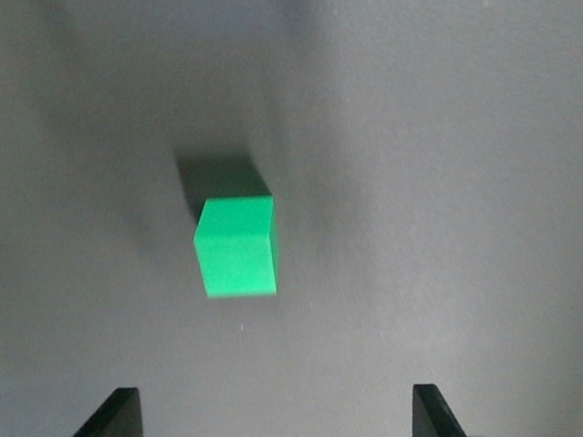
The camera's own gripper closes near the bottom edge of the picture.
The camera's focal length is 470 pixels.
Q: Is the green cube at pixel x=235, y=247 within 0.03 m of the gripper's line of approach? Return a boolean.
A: false
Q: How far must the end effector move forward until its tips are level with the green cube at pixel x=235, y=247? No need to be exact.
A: 0.05 m
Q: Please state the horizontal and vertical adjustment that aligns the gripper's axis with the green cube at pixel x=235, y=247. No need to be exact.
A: left: 0.02 m, then up: 0.06 m
